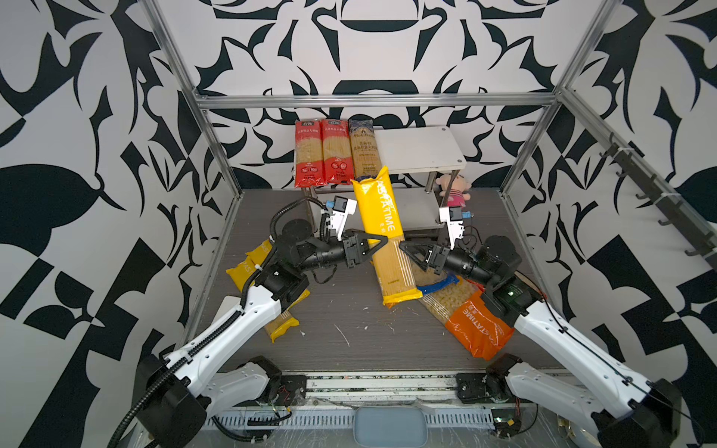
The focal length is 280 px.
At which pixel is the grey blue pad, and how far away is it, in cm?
(373, 425), 68.0 cm
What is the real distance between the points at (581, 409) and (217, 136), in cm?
127.0
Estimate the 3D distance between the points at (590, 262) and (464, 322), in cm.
40.7
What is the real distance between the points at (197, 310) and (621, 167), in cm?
129.5
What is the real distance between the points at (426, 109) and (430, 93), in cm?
6.0
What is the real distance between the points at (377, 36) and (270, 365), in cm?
93.3
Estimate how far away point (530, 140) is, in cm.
107.9
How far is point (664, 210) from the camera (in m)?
0.603
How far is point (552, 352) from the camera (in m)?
0.490
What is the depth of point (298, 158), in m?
0.816
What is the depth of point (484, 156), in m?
1.163
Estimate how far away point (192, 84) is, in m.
0.914
